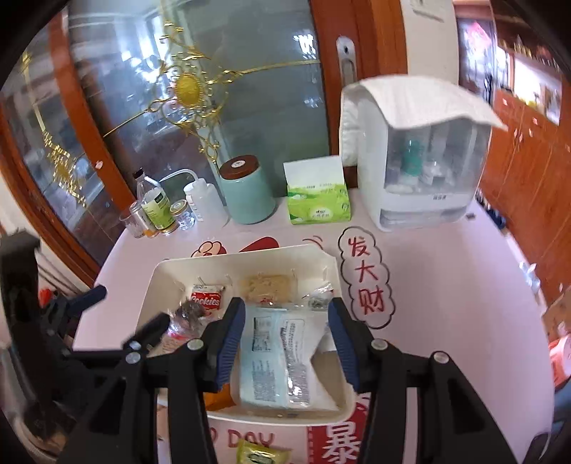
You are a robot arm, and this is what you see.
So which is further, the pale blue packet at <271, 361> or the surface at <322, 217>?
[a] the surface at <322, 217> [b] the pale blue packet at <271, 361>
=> a
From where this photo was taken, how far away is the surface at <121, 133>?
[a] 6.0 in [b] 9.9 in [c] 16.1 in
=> c
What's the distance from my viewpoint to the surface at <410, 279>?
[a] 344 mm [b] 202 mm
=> a
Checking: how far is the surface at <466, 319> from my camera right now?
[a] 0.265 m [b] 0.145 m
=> a
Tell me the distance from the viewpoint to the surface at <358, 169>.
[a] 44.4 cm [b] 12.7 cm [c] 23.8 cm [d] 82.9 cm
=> a
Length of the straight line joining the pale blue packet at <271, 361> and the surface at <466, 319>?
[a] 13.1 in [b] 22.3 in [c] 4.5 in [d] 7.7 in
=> a
